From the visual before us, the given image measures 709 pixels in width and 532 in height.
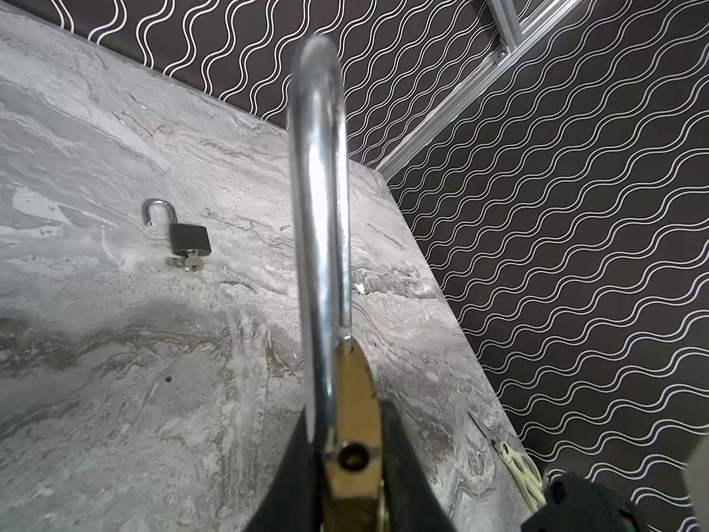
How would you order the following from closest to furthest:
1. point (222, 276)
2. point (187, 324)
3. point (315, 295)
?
1. point (315, 295)
2. point (187, 324)
3. point (222, 276)

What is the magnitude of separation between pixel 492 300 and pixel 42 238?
0.707 meters

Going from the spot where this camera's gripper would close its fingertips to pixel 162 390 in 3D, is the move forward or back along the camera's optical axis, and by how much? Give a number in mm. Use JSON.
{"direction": "forward", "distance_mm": 128}

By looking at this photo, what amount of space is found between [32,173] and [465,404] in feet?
1.972

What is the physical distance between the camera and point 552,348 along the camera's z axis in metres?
0.596

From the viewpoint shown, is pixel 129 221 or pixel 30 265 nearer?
pixel 30 265

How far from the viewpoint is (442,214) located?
74.9 cm

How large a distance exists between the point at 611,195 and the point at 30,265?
30.58 inches

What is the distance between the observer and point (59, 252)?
21.8cm

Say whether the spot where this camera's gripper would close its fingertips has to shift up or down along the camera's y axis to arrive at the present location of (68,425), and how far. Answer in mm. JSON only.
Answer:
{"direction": "down", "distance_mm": 44}

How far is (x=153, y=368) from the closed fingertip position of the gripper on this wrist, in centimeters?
20.1

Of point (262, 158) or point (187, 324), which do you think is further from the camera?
point (262, 158)

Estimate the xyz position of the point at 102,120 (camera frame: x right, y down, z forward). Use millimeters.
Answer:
(-254, -137, 292)

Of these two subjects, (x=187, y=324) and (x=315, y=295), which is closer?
(x=315, y=295)

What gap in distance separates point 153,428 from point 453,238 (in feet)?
2.184

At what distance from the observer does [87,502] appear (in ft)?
0.578

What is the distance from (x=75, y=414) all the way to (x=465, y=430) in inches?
18.94

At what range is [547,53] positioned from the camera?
603 millimetres

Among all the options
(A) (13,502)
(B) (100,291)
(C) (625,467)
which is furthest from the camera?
(C) (625,467)

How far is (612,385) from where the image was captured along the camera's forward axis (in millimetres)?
540

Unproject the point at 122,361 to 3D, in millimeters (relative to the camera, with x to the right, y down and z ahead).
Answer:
(-166, 64, 216)

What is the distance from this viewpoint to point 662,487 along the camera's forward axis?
1.652 ft

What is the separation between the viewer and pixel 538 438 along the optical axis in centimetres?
61.5

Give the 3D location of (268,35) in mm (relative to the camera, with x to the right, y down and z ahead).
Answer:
(-131, -329, 437)

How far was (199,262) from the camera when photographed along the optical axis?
29.0cm

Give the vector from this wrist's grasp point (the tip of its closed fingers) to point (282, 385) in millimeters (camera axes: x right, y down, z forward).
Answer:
(-70, 62, 199)

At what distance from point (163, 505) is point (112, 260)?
171 mm
